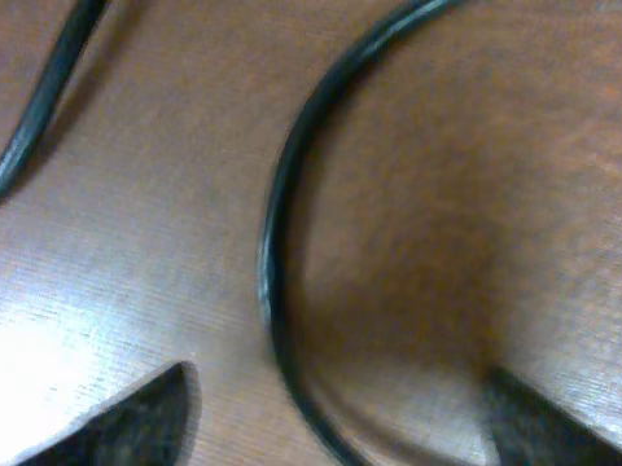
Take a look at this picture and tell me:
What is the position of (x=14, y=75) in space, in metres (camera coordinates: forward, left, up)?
(0.120, 0.080, 0.043)

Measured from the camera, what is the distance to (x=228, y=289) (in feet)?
0.36

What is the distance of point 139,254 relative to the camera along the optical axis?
0.12m

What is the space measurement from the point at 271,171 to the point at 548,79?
6.5 cm

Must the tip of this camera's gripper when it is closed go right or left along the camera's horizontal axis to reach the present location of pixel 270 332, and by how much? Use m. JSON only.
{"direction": "left", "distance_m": 0.017}

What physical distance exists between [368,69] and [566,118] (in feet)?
0.15

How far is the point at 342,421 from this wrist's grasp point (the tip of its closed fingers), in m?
0.02

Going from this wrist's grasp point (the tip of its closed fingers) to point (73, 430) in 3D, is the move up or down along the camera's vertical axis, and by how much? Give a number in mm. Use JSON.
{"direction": "down", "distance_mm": 22}

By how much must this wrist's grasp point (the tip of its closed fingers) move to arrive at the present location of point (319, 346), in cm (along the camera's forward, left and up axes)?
(1.0, 0.5, 0.7)

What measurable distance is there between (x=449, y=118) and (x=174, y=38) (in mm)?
70

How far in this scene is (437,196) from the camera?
0.308 ft

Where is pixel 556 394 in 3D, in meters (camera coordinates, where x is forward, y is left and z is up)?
(0.091, -0.056, -0.037)

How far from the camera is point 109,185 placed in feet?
0.38

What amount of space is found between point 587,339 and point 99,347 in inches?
4.91

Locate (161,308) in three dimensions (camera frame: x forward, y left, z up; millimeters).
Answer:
(115, 39, -20)

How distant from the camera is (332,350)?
10.4 cm

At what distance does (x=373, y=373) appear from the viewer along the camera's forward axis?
4.00 inches

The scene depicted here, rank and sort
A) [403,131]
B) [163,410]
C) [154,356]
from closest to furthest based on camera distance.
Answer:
1. [163,410]
2. [403,131]
3. [154,356]

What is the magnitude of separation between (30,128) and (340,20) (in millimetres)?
87

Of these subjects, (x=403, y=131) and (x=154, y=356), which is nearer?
(x=403, y=131)

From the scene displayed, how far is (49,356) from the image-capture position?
126mm

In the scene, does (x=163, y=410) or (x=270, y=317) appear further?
(x=270, y=317)

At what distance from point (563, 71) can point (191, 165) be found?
8.9cm

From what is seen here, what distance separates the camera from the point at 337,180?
0.10 m

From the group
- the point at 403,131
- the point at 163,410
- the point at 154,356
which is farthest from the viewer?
the point at 154,356

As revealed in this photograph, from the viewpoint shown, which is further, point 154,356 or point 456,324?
point 154,356

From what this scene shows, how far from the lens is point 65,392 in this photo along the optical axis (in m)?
0.13
